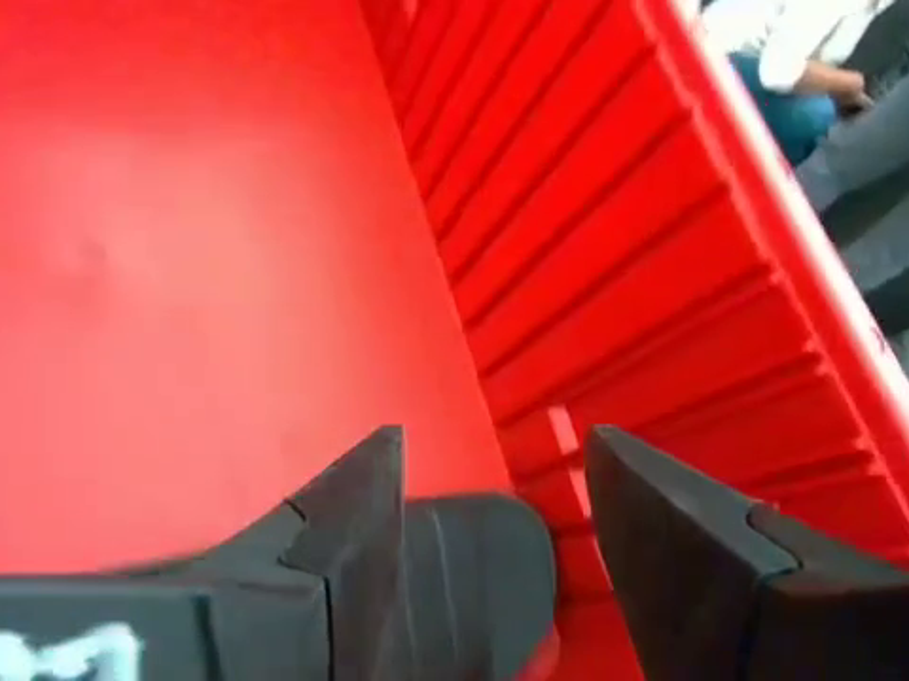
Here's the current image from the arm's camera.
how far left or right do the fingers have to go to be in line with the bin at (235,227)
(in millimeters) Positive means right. -123
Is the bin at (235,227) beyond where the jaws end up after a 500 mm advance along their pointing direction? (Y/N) N
